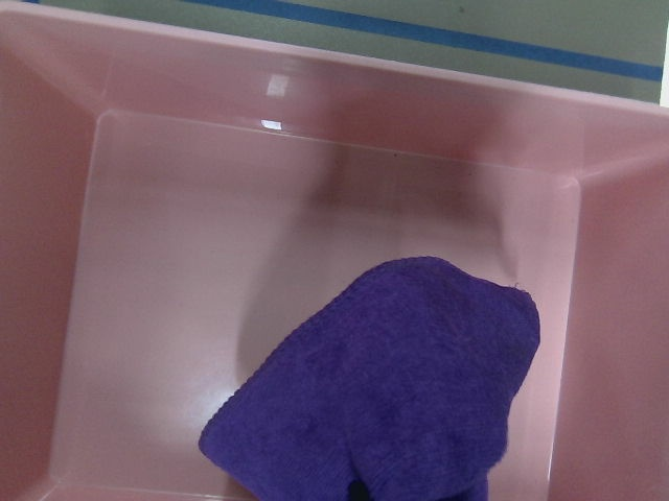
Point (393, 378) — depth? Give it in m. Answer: 0.178 meters.
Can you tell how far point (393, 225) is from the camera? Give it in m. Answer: 0.300 meters.
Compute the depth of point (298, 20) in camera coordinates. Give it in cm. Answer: 30.1 centimeters.
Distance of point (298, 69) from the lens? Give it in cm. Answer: 20.8 centimeters.
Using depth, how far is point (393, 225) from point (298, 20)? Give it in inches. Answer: 5.6 inches.
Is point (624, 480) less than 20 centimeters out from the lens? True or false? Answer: False.
